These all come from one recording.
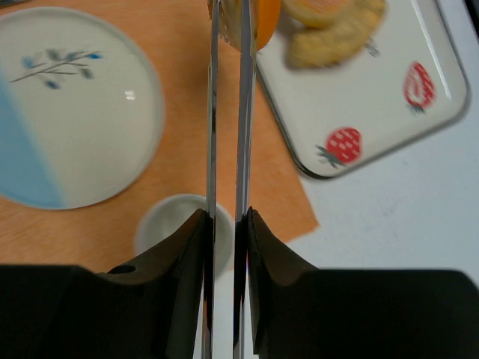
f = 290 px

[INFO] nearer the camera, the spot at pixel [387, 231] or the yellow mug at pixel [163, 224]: the yellow mug at pixel [163, 224]
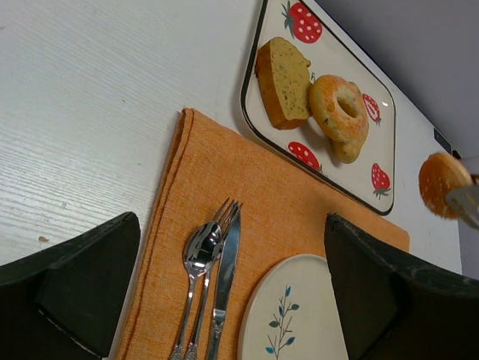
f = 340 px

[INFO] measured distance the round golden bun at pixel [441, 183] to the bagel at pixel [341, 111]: 16.1 cm
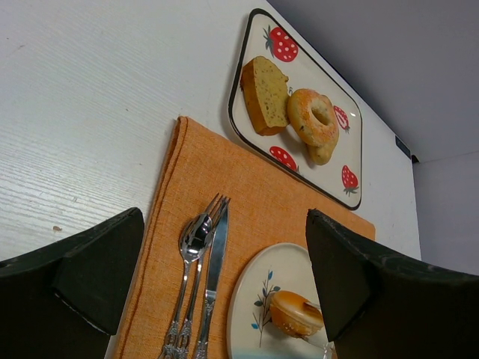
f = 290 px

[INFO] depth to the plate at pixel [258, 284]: 37.1 cm
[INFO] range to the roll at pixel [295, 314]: 33.9 cm
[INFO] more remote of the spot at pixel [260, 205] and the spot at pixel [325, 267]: the spot at pixel [260, 205]
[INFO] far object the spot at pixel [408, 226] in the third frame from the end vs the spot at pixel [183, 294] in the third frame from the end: the spot at pixel [408, 226] in the third frame from the end
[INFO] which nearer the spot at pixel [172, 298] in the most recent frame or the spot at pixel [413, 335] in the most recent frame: the spot at pixel [413, 335] in the most recent frame
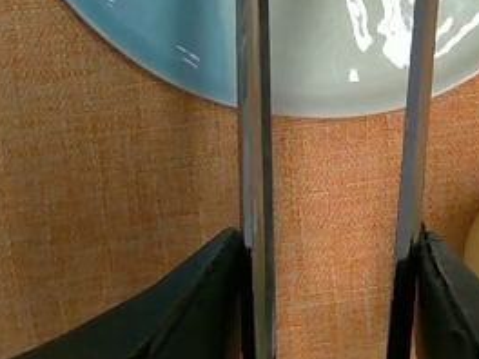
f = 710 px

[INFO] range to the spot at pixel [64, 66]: 25.3 cm
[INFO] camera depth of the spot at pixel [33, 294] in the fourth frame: 26.9 cm
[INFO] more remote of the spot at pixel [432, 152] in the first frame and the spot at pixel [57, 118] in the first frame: the spot at pixel [432, 152] in the first frame
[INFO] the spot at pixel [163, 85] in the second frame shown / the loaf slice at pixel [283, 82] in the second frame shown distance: 15.9 cm
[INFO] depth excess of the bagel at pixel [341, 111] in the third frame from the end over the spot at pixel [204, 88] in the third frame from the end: 6.1 cm
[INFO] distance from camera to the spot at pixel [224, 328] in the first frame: 34.7 cm
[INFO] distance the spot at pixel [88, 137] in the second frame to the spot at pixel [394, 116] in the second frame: 57.0 cm
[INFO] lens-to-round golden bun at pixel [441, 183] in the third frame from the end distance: 32.5 cm
